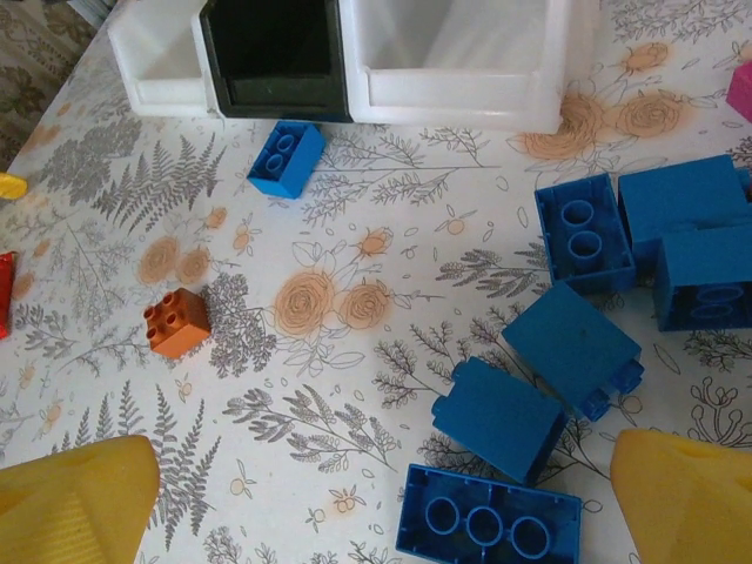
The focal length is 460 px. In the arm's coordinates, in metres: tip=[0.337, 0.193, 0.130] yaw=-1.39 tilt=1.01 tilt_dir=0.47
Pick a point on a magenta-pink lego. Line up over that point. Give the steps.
Magenta-pink lego: pixel (734, 99)
Spot straight below the gripper: (493, 491)
Error right in the image ≈ 0.130 m
Error up in the image ≈ 0.156 m
Image right, in the arm's axes = (cos(yaw), sin(yaw)) = (cos(-1.39), sin(-1.39)) = (0.180, -0.984)
Image up, in the arm's axes = (-sin(yaw), cos(yaw)) = (0.984, 0.180)
Move = error right · image right + error up · image up = 0.130 · (0.180, -0.984) + 0.156 · (0.984, 0.180) = (0.177, -0.100) m
Target = tip + move = (0.337, 0.193) + (0.177, -0.100) = (0.514, 0.093) m
Distance to move = √(0.177² + (-0.100)²) = 0.203 m
Lined up before moving (within 0.02 m)? 0.203 ≥ 0.02, so no
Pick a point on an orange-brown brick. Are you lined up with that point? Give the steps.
Orange-brown brick: pixel (179, 320)
Spot straight below the gripper: (493, 491)
Error right in the image ≈ -0.173 m
Error up in the image ≈ 0.103 m
Image right, in the arm's axes = (cos(yaw), sin(yaw)) = (cos(-1.39), sin(-1.39)) = (0.180, -0.984)
Image up, in the arm's axes = (-sin(yaw), cos(yaw)) = (0.984, 0.180)
Move = error right · image right + error up · image up = -0.173 · (0.180, -0.984) + 0.103 · (0.984, 0.180) = (0.070, 0.189) m
Target = tip + move = (0.337, 0.193) + (0.070, 0.189) = (0.407, 0.382) m
Distance to move = √(0.070² + 0.189²) = 0.202 m
Lined up (within 0.02 m)? 0.202 ≥ 0.02, so no
